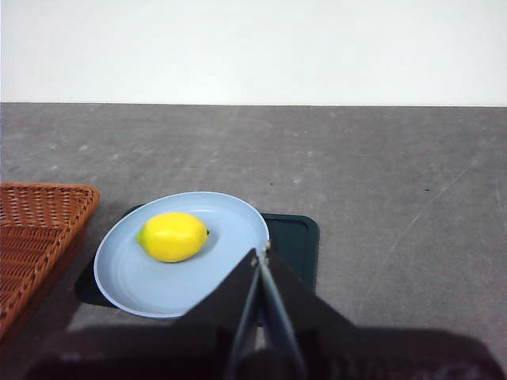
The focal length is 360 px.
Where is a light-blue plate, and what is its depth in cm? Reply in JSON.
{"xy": [146, 286], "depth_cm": 39.3}
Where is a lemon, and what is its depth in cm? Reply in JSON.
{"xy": [171, 237], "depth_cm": 39.2}
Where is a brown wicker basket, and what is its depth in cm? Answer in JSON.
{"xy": [44, 217], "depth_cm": 47.3}
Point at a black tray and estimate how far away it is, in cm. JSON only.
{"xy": [293, 233], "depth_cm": 45.9}
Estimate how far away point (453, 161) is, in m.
0.576
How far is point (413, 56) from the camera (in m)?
0.692
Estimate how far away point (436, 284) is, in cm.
39.0
